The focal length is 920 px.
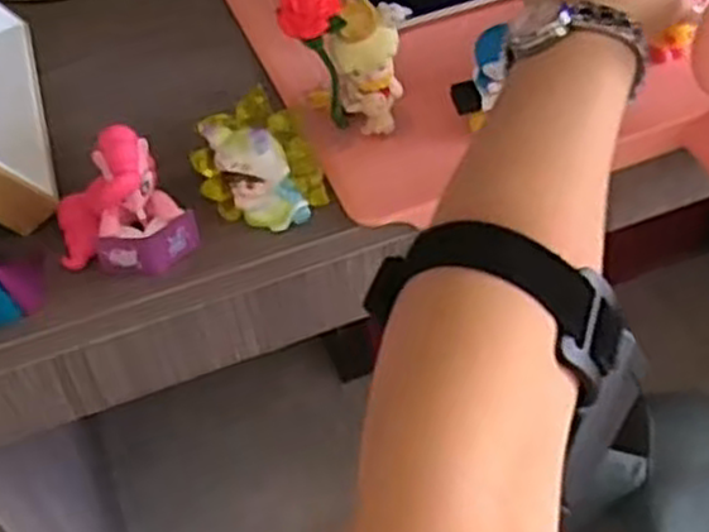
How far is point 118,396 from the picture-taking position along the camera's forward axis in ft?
1.641

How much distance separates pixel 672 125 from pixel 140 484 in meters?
0.837

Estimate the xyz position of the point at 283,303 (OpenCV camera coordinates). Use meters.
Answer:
(-0.038, 0.020, 0.495)

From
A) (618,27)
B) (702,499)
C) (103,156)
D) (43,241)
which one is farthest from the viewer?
(702,499)

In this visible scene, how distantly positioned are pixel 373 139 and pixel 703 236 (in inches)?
37.53

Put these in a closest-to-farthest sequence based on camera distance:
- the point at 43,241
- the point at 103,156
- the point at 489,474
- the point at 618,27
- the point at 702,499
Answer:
the point at 489,474
the point at 618,27
the point at 103,156
the point at 43,241
the point at 702,499

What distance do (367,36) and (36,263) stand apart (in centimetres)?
20.6

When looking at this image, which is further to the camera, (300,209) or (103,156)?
(300,209)

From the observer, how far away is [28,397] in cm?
47.3

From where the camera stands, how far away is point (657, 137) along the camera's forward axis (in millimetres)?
530

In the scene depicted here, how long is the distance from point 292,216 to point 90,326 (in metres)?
0.118

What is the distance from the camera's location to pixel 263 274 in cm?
48.1

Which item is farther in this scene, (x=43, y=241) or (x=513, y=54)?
(x=43, y=241)

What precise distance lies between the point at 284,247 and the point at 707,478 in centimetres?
60.5

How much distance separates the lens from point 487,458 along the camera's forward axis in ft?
0.826

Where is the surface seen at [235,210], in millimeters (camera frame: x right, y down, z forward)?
(-62, -29, 480)

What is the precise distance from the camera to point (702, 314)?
1.314 meters

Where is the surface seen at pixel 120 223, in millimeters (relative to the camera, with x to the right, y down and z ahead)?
(-113, -21, 437)

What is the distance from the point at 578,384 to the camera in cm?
29.9

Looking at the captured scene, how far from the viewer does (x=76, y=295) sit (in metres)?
0.453

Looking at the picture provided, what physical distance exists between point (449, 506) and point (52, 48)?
444mm

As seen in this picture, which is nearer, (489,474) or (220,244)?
(489,474)

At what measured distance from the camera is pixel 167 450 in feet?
3.857
